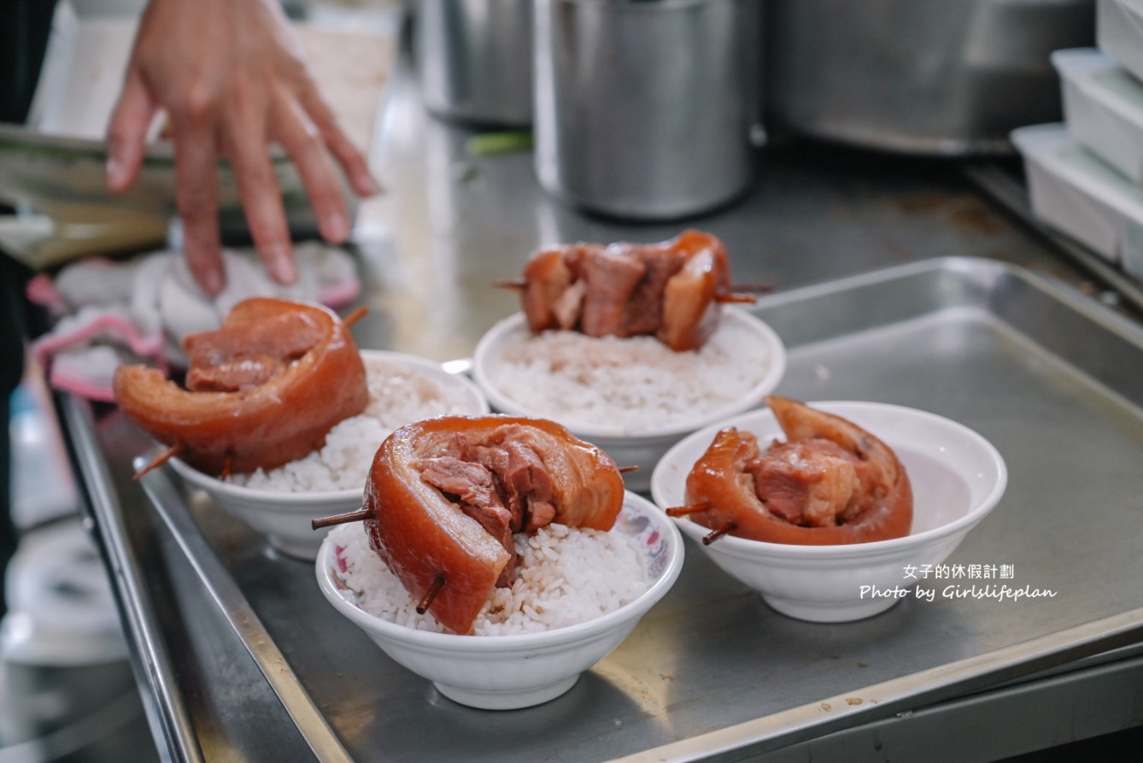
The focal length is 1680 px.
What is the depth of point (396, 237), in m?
0.93
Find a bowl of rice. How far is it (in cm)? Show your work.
Position in the image: (519, 615)
Endpoints: (358, 626), (677, 578)
Span in pixels = √((677 − 358)² + (626 − 578)²) = 323 px
Real span ≈ 9.9 cm
Depth = focal length × real span / span in pixels = 1680 × 9.9 / 323 = 51.5 cm
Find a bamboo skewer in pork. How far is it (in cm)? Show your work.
Position in the image: (631, 290)
Endpoints: (503, 285), (750, 294)
Span in pixels = √((750 − 503)² + (294 − 285)²) = 247 px
Real span ≈ 10.1 cm
Depth = focal length × real span / span in pixels = 1680 × 10.1 / 247 = 68.7 cm
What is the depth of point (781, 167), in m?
1.03
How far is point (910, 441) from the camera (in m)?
0.61
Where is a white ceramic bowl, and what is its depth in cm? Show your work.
Position in the image: (519, 654)
Endpoints: (395, 660), (677, 578)
Span in pixels = √((677 − 395)² + (660 − 578)²) = 294 px
Real span ≈ 8.9 cm
Depth = focal length × real span / span in pixels = 1680 × 8.9 / 294 = 50.9 cm
